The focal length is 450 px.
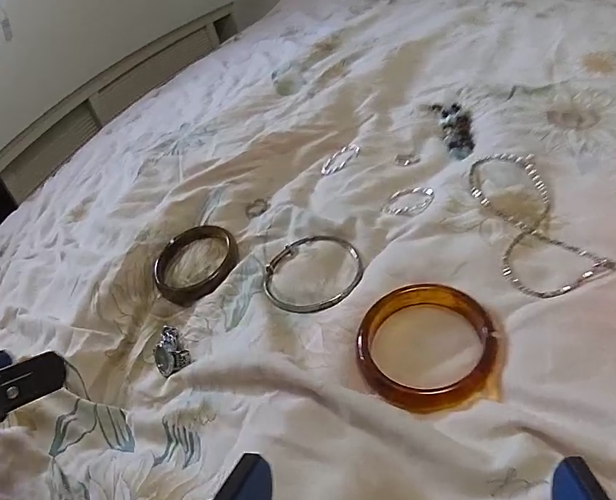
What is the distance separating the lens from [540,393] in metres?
0.182

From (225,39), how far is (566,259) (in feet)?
7.582

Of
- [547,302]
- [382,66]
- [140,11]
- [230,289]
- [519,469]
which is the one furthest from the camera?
[140,11]

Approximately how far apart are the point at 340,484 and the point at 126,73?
1.909 metres

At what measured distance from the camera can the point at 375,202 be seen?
0.350 m

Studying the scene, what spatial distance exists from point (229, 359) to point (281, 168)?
0.748 feet

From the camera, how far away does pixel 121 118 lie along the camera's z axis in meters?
1.047

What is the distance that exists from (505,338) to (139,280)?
292 millimetres

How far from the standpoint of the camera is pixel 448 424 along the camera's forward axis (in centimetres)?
19.1

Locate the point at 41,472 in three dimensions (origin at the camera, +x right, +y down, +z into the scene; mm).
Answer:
(-189, 131, 235)

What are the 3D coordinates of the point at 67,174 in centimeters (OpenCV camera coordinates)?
(-50.7, -17.7, 83.5)

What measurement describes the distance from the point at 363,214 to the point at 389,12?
0.839 metres

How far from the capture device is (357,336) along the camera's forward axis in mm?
241

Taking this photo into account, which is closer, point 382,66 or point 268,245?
point 268,245

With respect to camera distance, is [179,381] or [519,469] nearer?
[519,469]

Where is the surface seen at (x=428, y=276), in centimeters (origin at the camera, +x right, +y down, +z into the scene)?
(7.3, 1.6, 26.8)

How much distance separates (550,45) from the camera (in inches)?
21.40

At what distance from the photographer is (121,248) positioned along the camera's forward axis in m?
0.400

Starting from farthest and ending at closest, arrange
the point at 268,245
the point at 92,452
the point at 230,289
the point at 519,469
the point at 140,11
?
1. the point at 140,11
2. the point at 268,245
3. the point at 230,289
4. the point at 92,452
5. the point at 519,469

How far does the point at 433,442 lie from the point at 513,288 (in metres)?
0.106

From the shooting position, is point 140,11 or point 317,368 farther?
point 140,11

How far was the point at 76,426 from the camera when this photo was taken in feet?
0.872

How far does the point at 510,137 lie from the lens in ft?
1.156
